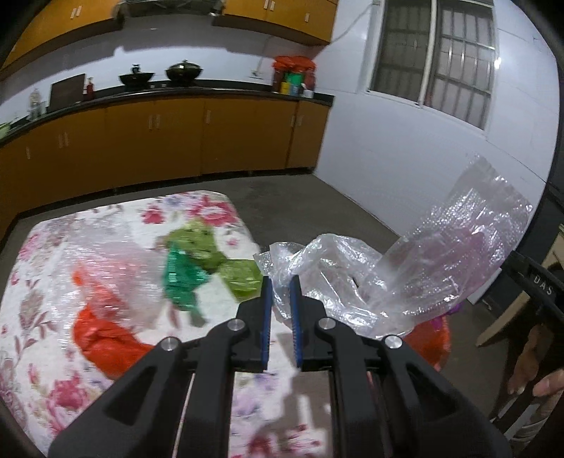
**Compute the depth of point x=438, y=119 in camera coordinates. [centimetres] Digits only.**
101.0

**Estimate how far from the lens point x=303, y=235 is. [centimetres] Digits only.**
131.3

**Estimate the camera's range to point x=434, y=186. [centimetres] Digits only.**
116.3

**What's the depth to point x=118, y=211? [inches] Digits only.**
14.9

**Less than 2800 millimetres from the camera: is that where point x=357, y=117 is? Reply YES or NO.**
YES

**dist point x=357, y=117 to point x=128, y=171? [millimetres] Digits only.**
1892

